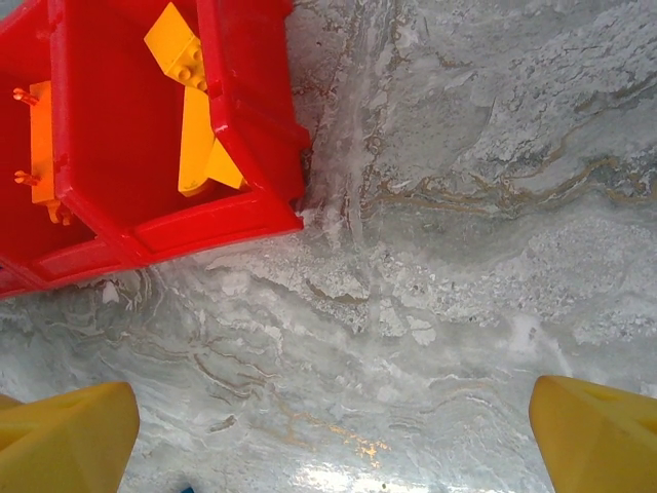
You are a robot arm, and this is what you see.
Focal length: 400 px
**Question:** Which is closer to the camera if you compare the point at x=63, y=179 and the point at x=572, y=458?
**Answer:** The point at x=572, y=458.

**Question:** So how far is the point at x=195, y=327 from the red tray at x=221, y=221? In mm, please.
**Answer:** 98 millimetres.

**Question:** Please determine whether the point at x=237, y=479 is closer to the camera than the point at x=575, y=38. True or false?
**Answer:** False.

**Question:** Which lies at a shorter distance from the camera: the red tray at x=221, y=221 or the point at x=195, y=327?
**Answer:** The red tray at x=221, y=221.

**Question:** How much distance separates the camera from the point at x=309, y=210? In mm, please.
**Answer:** 238 millimetres.

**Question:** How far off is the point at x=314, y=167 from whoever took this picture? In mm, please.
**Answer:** 237 millimetres.

